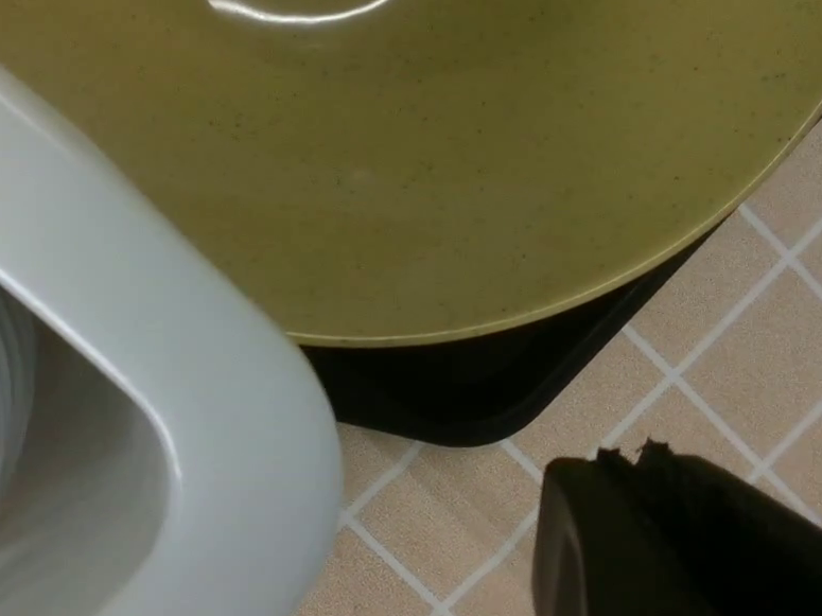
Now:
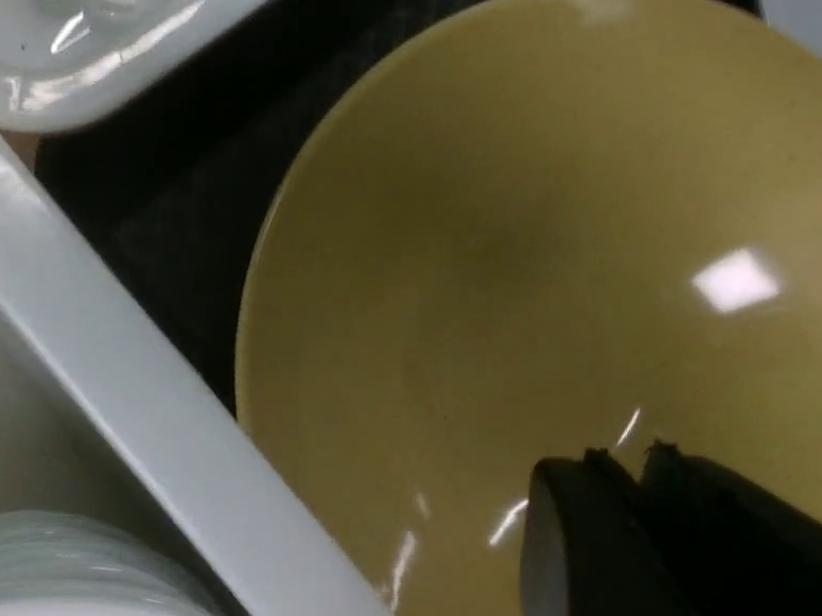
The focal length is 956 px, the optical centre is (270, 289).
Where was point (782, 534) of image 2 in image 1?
on the gripper
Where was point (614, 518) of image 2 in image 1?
on the gripper
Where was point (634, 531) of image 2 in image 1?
on the gripper
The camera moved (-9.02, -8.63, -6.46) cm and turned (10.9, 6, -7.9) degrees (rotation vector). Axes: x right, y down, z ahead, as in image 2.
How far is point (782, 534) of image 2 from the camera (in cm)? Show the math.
In image 1: it moves with the camera, so can't triangulate
Depth: about 9.7 cm
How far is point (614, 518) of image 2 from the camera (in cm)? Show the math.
In image 1: it moves with the camera, so can't triangulate
Depth: about 10.0 cm
